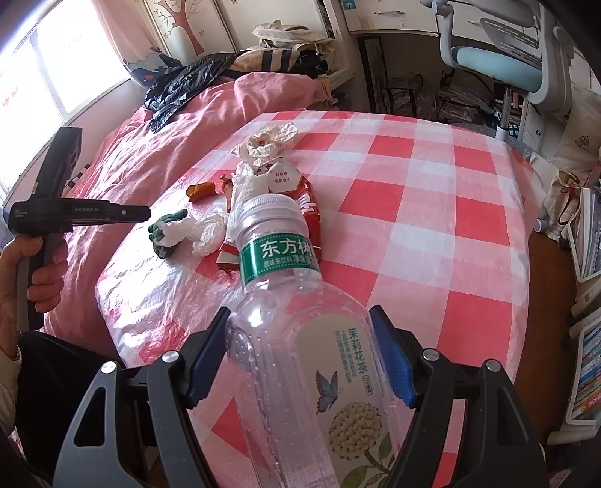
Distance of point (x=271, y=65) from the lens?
563 millimeters
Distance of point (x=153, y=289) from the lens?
219 millimeters
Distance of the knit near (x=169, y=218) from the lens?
235 millimeters
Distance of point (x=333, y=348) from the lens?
76 millimeters
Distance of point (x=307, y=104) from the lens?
543 millimeters
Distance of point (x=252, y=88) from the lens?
499 millimeters
